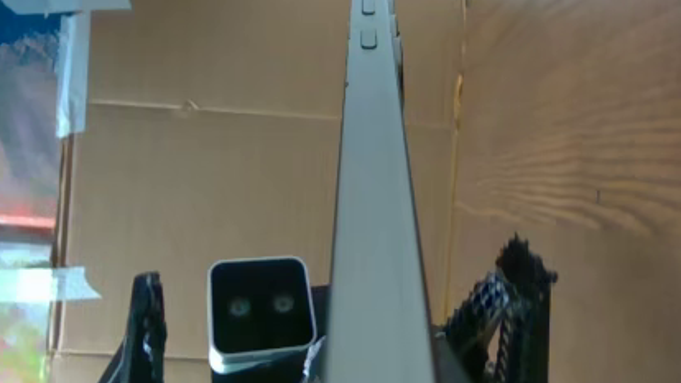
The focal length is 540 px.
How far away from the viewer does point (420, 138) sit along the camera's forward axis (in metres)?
0.824

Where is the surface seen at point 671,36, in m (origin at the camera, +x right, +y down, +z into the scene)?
(0.202, -0.094, 0.311)

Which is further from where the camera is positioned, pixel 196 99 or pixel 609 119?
pixel 196 99

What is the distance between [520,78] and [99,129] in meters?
0.622

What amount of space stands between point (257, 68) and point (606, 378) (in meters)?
0.638

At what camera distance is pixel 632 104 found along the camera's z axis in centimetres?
35.0

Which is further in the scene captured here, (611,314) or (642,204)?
(611,314)

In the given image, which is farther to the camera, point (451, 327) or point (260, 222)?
point (260, 222)

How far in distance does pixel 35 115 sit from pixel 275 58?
1.242ft

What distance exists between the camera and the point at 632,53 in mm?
353

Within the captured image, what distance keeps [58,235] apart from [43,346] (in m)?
0.171

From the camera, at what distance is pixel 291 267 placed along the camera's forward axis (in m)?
0.241

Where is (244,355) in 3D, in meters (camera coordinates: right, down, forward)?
(-0.038, 0.065, 0.215)

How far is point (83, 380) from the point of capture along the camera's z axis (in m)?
0.836

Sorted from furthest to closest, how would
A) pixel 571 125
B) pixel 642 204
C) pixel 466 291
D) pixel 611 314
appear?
pixel 466 291 > pixel 571 125 > pixel 611 314 > pixel 642 204

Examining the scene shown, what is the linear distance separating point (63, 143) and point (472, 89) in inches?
24.50

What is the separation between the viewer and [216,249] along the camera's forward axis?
0.826 meters

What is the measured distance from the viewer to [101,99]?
0.830 m

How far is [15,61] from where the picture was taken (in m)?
0.835

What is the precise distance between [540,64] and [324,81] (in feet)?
1.236

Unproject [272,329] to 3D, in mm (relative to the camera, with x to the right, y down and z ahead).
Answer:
(-28, 57, 223)

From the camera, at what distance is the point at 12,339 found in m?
0.842

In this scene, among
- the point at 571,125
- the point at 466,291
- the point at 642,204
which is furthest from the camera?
the point at 466,291
